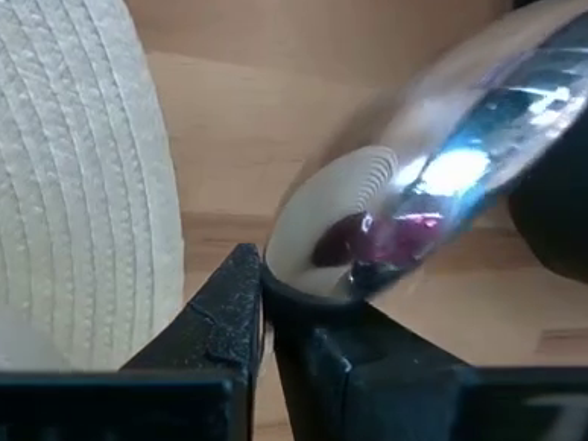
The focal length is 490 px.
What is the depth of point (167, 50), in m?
0.136
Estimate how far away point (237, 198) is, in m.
0.152
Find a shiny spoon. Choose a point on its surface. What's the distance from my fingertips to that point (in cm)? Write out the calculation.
Where the fingertips would meet: at (275, 273), depth ≈ 10.9 cm
Shiny spoon: at (439, 143), depth ≈ 6.7 cm
Forward = object depth − fingertip depth = 6.7 − 10.9 = -4.2 cm
Right of the fingertips ≈ 1.9 cm
Down from the fingertips ≈ -2.5 cm
Distance = √(forward² + right² + down²) = √((-4.2)² + 1.9² + (-2.5)²) = 5.2 cm
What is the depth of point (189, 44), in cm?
13.8
